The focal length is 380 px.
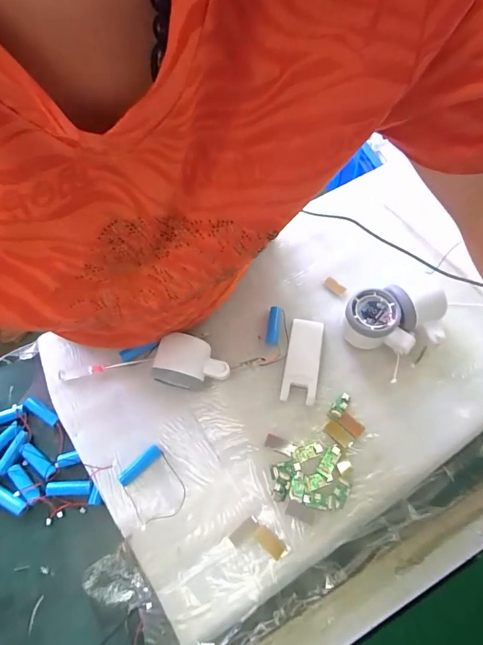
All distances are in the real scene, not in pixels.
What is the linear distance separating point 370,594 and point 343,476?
0.105 meters

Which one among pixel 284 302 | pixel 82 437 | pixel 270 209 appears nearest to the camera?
pixel 270 209

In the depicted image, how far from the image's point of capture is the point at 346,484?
1.269 ft

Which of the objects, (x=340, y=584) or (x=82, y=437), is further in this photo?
(x=82, y=437)

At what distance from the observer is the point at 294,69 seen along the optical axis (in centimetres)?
17.9

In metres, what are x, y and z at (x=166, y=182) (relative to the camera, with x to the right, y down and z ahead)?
(-0.042, -0.078, 0.211)

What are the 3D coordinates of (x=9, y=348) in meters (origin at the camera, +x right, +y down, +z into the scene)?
(-0.777, 0.088, 1.258)

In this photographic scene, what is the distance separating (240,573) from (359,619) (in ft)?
0.383

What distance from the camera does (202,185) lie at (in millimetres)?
226

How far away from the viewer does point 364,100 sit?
19.0 centimetres

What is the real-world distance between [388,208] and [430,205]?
0.056 m

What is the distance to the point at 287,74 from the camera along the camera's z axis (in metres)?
0.180

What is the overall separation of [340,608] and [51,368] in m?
0.401

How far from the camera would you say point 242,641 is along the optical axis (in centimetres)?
34.5

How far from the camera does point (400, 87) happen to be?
18.6 centimetres

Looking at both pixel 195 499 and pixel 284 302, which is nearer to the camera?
pixel 195 499

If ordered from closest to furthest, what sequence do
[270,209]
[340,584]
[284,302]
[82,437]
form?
[270,209] < [340,584] < [82,437] < [284,302]

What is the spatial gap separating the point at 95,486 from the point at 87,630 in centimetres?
13.0

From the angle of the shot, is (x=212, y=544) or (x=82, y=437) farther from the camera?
(x=82, y=437)

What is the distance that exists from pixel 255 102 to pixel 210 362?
279mm

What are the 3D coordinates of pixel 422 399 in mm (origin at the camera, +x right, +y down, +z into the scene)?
(205, 87, 427)

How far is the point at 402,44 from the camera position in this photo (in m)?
0.172

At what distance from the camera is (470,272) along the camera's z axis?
0.467m
